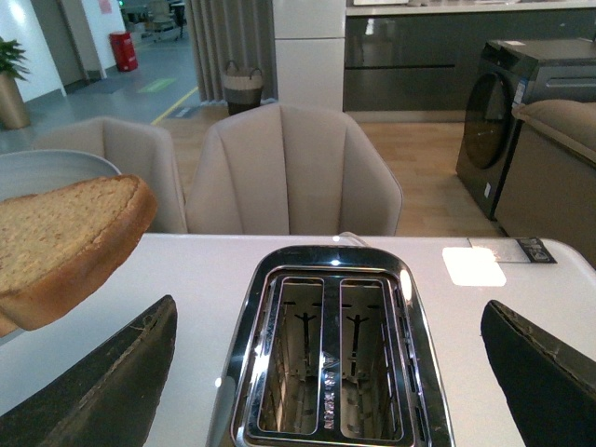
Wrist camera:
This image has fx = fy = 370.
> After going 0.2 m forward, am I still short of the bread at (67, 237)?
no
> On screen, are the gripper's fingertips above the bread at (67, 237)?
no
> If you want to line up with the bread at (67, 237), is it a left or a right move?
left
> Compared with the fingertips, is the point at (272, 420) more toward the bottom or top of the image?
bottom
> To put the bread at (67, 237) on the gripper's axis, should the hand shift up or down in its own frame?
down
